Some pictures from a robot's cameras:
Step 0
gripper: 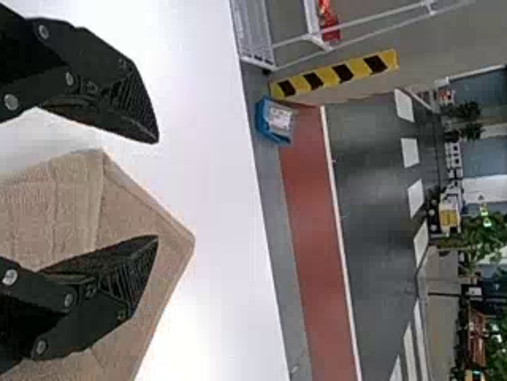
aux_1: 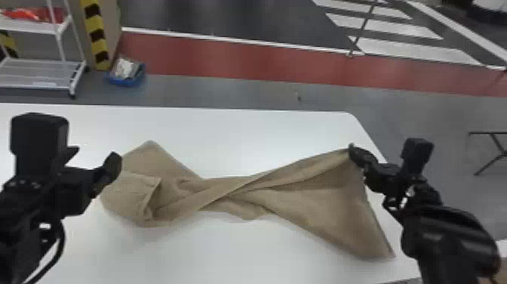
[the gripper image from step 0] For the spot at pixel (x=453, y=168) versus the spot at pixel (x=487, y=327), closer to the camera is the spot at pixel (x=487, y=327).
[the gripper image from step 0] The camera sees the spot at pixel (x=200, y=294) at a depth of 43 cm.
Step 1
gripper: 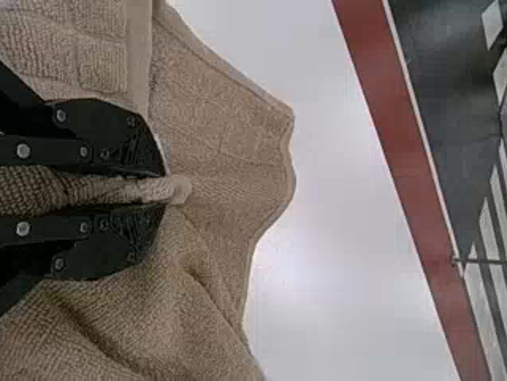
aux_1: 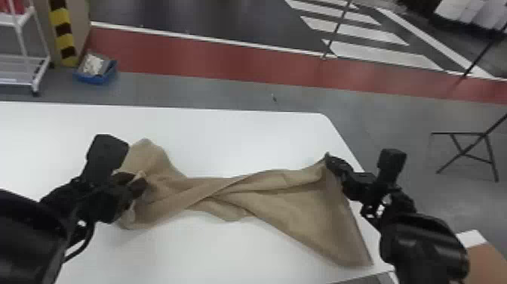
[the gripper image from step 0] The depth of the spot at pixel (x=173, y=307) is 40 cm.
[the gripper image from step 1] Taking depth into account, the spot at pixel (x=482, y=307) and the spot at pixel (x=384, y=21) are 324 cm apart.
